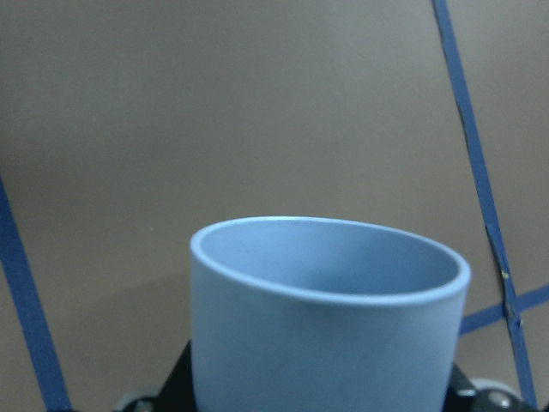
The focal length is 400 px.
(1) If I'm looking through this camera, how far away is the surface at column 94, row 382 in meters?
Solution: 0.18 metres.
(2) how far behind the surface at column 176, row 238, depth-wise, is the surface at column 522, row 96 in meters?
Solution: 0.05 metres.
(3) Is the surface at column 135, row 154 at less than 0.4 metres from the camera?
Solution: Yes.
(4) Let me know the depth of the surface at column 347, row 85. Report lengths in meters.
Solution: 0.21 metres.
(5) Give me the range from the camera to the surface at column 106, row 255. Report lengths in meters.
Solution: 0.18 metres.
